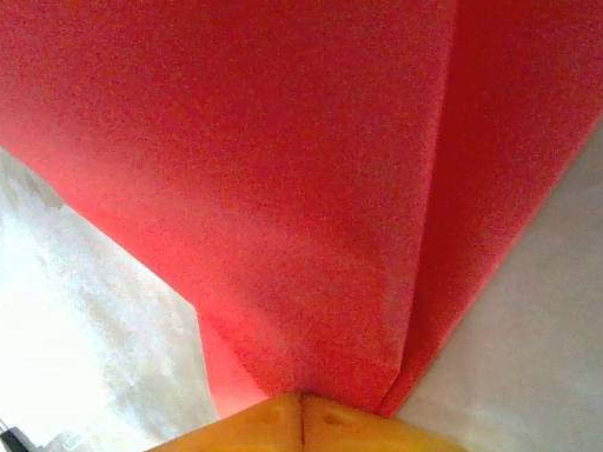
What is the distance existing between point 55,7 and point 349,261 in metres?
0.068

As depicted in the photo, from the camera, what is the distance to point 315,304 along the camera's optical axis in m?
0.075

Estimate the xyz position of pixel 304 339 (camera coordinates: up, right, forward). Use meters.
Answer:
(-0.020, 0.001, 0.081)

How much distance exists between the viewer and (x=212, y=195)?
0.081 metres

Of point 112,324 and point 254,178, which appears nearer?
point 254,178

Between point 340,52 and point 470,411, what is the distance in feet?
0.169

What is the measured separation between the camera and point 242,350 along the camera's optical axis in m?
0.096

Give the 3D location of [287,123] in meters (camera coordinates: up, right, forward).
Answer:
(0.014, -0.002, 0.063)

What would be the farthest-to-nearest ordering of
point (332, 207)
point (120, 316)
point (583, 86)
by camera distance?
point (120, 316) → point (332, 207) → point (583, 86)

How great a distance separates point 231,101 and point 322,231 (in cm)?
2.3

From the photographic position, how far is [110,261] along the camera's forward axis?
12.9 cm

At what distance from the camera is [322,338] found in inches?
3.07

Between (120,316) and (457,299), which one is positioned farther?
(120,316)

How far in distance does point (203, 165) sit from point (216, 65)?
0.018m

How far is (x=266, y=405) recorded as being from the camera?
8.1cm

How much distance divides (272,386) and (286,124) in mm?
57

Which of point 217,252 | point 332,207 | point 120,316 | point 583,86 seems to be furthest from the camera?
point 120,316

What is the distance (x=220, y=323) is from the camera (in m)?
0.098

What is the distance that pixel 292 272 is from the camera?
76 millimetres

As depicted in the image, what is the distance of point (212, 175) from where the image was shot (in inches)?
3.08

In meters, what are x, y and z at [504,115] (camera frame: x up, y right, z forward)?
(0.011, 0.020, 0.046)

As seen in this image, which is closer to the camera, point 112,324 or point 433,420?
point 433,420

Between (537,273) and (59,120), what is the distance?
9.7cm
